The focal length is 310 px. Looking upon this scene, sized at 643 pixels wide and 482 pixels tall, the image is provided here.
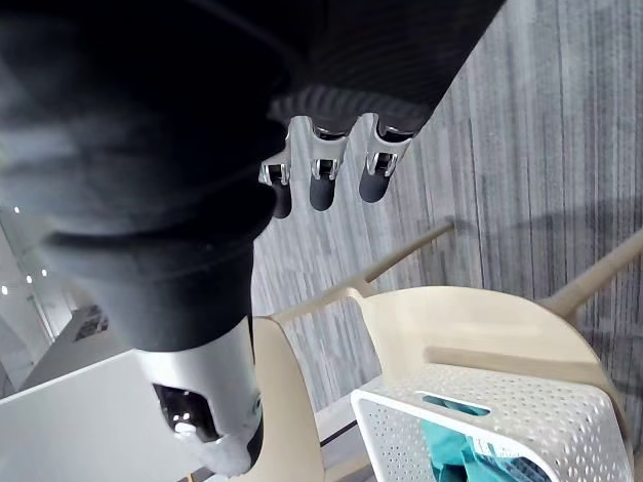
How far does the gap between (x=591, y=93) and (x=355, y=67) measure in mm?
687

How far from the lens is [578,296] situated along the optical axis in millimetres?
377

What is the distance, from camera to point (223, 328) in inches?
2.54

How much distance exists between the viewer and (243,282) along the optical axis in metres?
0.067

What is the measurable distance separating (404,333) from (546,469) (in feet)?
0.870

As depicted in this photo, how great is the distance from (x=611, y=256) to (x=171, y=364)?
56.0 centimetres

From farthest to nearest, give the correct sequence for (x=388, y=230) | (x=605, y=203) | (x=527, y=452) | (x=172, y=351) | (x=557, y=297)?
(x=388, y=230)
(x=605, y=203)
(x=557, y=297)
(x=527, y=452)
(x=172, y=351)

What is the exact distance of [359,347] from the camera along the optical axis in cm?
139.4

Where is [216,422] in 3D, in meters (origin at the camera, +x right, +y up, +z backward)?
(-0.025, -0.042, -0.070)

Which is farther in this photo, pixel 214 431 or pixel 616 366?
pixel 616 366

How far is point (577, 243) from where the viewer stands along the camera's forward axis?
24.43 inches

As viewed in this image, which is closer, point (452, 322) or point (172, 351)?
point (172, 351)

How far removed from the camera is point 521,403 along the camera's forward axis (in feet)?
1.071

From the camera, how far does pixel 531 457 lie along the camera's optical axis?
261 mm

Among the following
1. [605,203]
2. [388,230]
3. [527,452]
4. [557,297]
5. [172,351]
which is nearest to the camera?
[172,351]

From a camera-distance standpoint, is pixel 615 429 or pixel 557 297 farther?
pixel 557 297

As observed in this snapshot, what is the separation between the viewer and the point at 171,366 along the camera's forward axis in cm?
6.3

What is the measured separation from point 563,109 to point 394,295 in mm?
463

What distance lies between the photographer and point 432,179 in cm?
86.7

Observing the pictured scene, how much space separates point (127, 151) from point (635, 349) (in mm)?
851

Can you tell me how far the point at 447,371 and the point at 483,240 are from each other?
1.495ft

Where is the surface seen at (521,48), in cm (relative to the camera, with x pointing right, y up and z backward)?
(37.7, 36.3, -60.5)

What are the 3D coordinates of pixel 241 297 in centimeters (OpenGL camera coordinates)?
(-1.8, -1.3, -6.7)
